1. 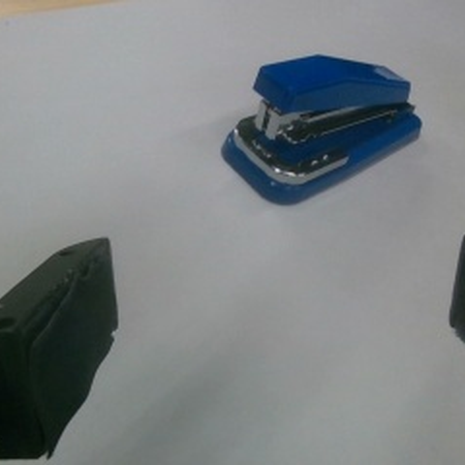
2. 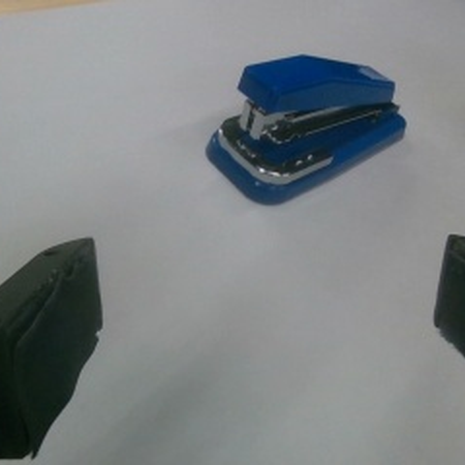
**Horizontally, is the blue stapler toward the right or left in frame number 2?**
right

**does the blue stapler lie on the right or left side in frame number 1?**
right

